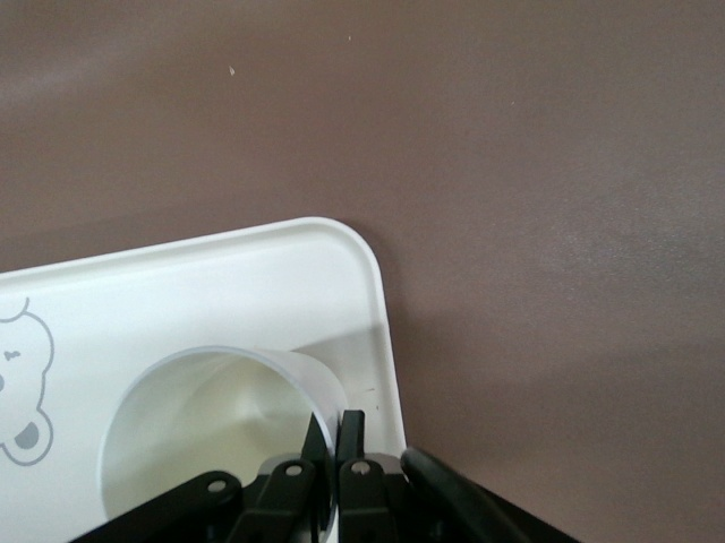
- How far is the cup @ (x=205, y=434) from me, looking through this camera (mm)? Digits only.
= 186
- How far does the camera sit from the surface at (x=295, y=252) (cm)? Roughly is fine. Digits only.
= 22
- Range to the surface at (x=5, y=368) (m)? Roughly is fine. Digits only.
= 0.24
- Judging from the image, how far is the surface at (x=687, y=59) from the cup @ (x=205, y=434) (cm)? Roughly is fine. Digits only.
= 27
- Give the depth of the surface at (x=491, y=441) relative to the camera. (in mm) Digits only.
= 204
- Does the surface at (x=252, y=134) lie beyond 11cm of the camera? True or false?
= True.
